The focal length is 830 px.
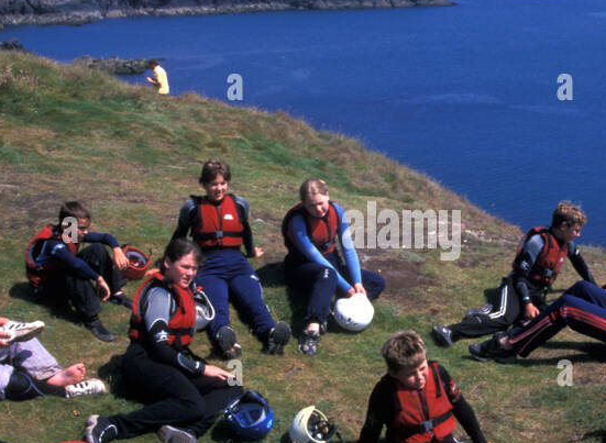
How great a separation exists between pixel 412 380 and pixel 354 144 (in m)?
18.7

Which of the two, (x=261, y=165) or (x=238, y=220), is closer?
(x=238, y=220)

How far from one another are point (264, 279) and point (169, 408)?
4231 millimetres

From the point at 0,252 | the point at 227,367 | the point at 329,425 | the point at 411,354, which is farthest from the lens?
the point at 0,252

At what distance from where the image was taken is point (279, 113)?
86.3 feet

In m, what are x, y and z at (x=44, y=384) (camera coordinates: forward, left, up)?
(8.75, 2.62, -1.69)

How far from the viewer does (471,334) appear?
35.7ft

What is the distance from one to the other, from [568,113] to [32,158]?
52226mm

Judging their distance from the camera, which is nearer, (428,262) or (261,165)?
(428,262)

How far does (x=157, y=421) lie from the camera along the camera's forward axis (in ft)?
26.2

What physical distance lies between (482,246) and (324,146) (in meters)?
8.69

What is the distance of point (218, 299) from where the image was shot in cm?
1022

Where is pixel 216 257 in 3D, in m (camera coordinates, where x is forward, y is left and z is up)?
(10.73, 1.08, -0.48)

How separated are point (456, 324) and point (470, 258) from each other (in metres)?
3.35

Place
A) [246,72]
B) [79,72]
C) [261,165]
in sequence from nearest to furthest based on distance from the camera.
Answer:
[261,165]
[79,72]
[246,72]

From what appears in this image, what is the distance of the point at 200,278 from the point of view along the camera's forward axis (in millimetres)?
10482

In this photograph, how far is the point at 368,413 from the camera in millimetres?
7237

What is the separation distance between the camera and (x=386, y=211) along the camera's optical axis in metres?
17.4

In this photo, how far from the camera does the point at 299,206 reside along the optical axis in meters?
11.1

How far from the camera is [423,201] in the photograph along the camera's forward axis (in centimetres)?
1993

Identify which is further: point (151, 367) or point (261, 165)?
point (261, 165)

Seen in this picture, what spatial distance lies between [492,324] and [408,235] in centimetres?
463

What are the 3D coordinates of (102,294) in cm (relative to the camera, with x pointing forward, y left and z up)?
(1076, 249, -94)
